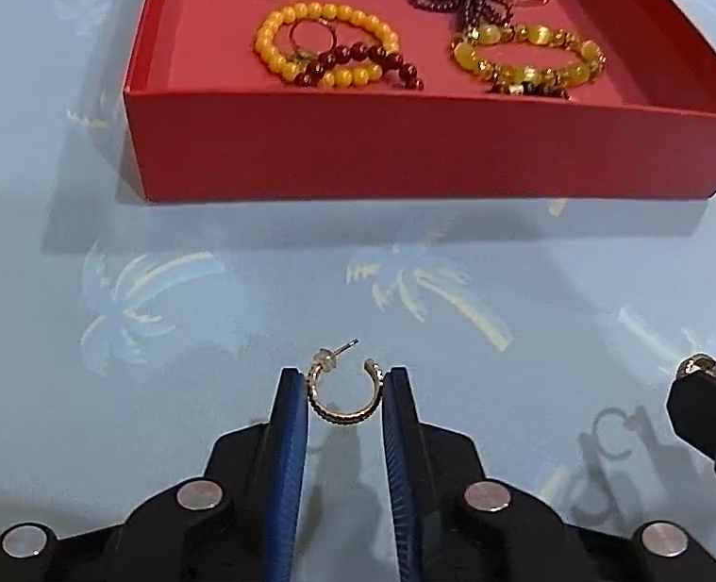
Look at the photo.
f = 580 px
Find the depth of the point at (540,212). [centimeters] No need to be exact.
21
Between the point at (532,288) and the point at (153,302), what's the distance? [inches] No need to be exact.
5
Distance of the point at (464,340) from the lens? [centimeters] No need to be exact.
18
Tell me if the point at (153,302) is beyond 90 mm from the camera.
Yes.
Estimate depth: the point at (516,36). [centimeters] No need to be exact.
26
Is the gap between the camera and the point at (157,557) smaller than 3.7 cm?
No.
